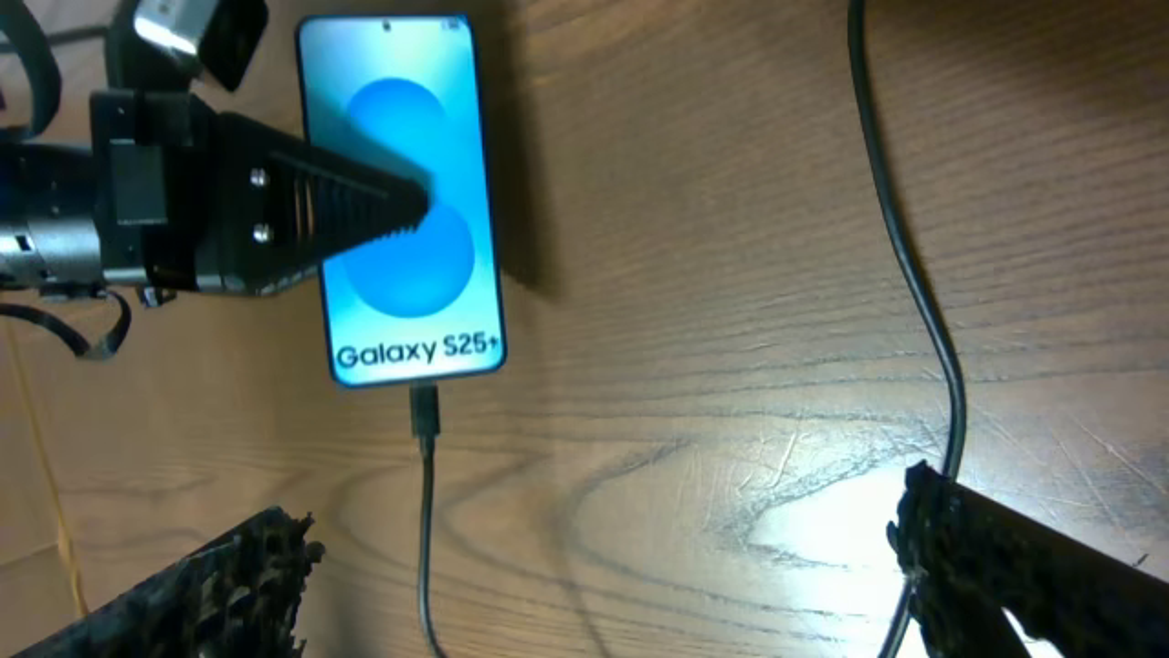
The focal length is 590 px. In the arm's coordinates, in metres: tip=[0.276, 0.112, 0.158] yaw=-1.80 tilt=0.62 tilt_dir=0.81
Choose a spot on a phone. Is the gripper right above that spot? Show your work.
Phone: pixel (411, 300)
Going straight down, the gripper lands at: (803, 369)
Gap right in the image ≈ -0.146 m
Gap up in the image ≈ 0.026 m
Image right, in the arm's axes = (cos(yaw), sin(yaw)) = (cos(-1.80), sin(-1.80)) = (-0.227, -0.974)
Image up, in the arm's axes = (-sin(yaw), cos(yaw)) = (0.974, -0.227)
Move = gap right · image right + gap up · image up = -0.146 · (-0.227, -0.974) + 0.026 · (0.974, -0.227) = (0.058, 0.136) m
New position = tip + move = (0.276, 0.112) + (0.058, 0.136) = (0.334, 0.248) m
Length of the move = √(0.058² + 0.136²) = 0.148 m
Lined up (within 0.02 m)? 0.148 ≥ 0.02, so no
